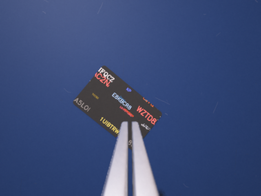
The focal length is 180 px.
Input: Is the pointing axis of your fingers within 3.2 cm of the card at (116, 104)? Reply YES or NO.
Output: NO.
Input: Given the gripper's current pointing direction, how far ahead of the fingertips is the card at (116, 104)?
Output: 87 mm along the approach axis.
